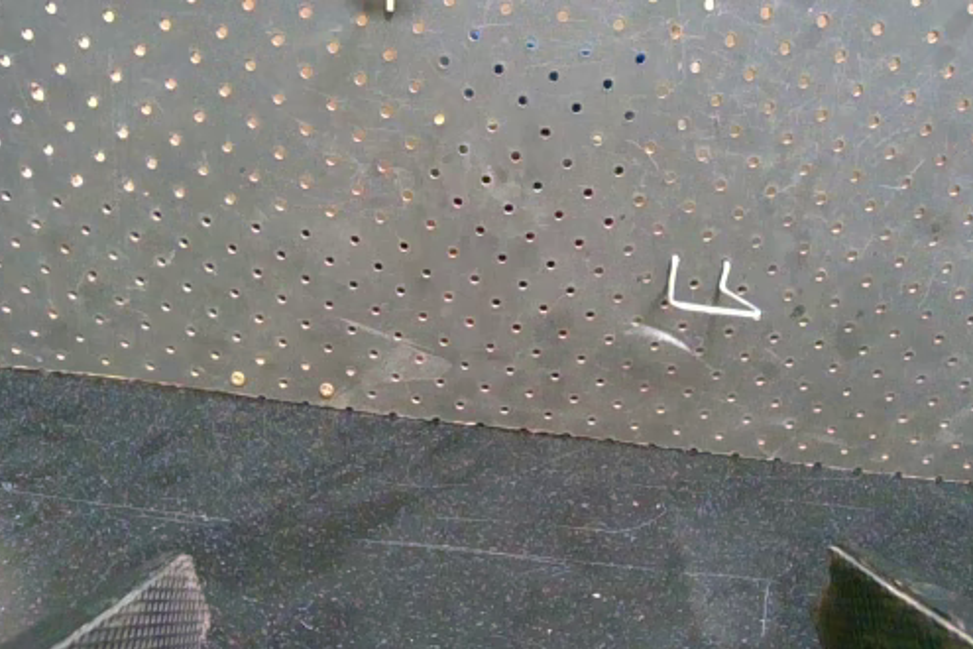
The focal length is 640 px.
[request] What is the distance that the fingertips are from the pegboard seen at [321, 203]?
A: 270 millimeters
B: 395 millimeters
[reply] A
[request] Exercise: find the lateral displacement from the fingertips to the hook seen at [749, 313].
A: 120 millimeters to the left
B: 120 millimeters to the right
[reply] B
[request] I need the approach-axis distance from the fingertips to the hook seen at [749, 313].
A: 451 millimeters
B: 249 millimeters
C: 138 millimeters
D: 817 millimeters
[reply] B
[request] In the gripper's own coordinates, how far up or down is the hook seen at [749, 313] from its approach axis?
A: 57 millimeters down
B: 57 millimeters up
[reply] A
